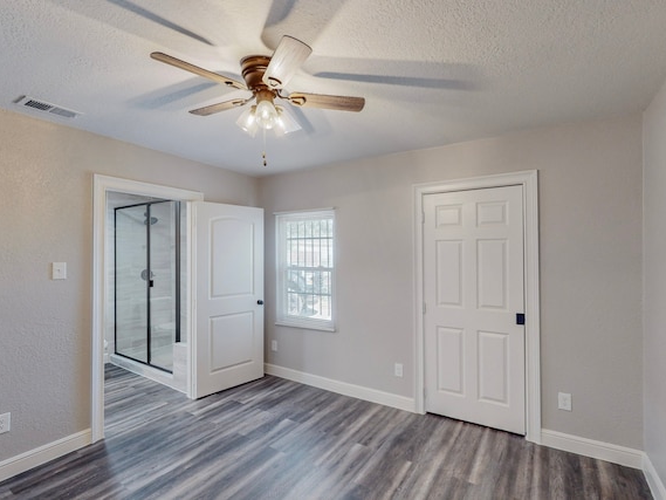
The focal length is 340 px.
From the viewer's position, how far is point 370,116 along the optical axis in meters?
2.39

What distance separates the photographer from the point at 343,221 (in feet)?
11.8

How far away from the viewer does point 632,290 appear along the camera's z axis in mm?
2217

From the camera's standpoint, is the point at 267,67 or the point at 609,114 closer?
the point at 267,67

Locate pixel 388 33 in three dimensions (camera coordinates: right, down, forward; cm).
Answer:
(24, -94, 148)

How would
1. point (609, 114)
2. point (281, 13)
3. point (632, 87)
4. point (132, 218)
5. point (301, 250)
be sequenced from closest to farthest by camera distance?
1. point (281, 13)
2. point (632, 87)
3. point (609, 114)
4. point (301, 250)
5. point (132, 218)

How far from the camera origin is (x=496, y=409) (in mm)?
2735

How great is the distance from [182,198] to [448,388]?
3.08 metres

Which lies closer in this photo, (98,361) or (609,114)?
(609,114)

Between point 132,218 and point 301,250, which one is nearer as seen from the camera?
point 301,250

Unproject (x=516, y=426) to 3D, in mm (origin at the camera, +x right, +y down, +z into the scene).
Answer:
(1455, 1396, 2647)

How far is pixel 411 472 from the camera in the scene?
2263 mm

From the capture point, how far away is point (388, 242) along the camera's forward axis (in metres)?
3.30

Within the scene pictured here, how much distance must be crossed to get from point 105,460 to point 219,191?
2.53 meters

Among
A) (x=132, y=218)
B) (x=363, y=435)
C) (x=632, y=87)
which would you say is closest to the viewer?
(x=632, y=87)

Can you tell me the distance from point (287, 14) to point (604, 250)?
2454 millimetres

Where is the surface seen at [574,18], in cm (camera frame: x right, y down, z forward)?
(98, -94, 135)

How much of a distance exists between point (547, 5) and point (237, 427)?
3.32 m

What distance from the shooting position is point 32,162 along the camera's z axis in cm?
249

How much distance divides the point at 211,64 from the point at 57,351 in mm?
2307

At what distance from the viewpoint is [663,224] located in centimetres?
184

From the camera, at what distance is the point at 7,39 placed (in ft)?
5.21

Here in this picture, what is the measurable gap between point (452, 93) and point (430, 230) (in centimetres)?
130
